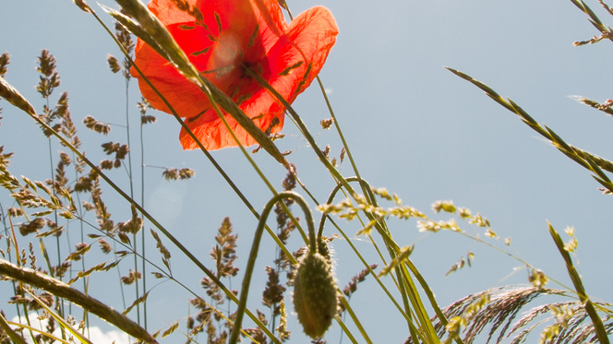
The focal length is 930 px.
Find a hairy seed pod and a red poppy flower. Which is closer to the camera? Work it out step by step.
Hairy seed pod: pixel (316, 292), depth ≈ 18.8 cm
Red poppy flower: pixel (230, 50), depth ≈ 31.4 cm
Compare the depths: 18.8 < 31.4
Closer: hairy seed pod
